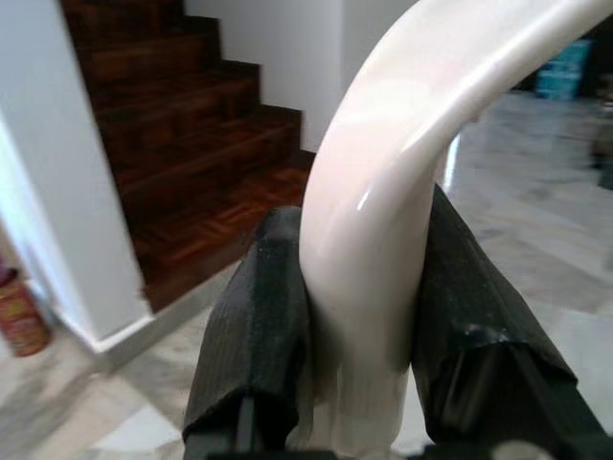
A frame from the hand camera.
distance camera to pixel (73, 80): 746 mm
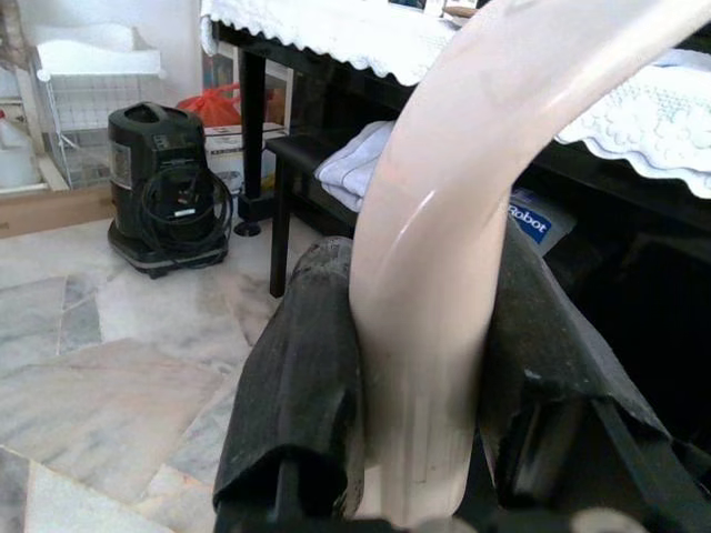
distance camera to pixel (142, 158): 1075 mm
